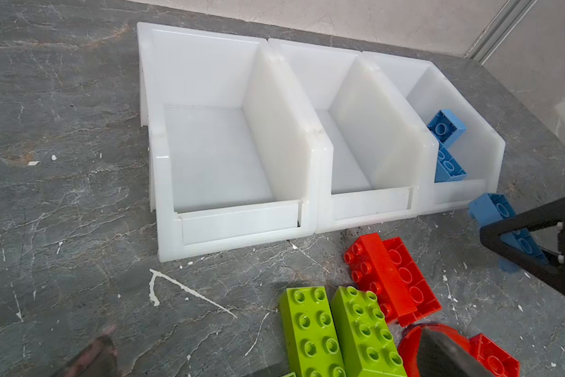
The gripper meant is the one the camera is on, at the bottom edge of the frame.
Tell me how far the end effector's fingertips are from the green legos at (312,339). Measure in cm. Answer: 12.7 centimeters.
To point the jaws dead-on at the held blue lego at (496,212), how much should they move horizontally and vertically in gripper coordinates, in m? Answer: Right by 0.199 meters, down by 0.056 meters.
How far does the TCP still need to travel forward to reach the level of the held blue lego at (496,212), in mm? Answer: 166 millimeters.
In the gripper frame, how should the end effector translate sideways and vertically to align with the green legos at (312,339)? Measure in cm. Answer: Right by 2.9 centimeters, down by 9.5 centimeters.
